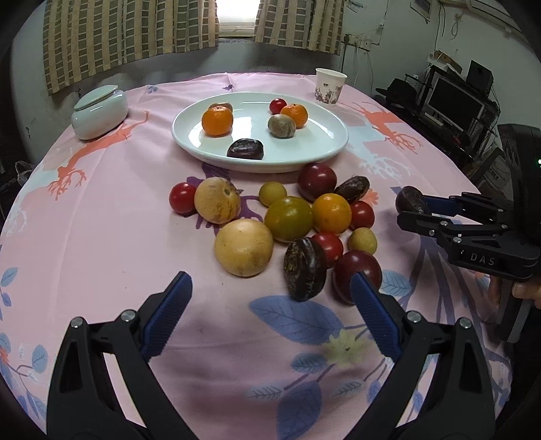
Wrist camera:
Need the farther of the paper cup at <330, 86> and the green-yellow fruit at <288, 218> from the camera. The paper cup.
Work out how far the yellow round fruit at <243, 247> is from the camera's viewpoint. About 142 mm.
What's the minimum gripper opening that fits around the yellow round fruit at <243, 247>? About 44 mm.
